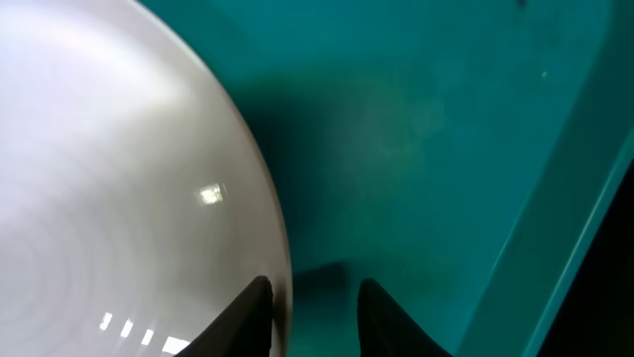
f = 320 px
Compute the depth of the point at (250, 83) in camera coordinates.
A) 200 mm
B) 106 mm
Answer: B) 106 mm
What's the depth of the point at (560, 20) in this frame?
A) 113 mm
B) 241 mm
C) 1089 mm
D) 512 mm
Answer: A) 113 mm
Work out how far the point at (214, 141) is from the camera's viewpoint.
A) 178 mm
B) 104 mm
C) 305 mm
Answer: B) 104 mm
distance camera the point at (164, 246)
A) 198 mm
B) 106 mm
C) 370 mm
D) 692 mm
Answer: B) 106 mm
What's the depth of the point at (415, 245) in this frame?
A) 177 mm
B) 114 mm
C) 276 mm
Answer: B) 114 mm
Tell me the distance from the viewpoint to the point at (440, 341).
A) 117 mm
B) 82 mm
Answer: A) 117 mm
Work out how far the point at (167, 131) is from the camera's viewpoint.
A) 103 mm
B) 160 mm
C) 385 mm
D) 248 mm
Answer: A) 103 mm
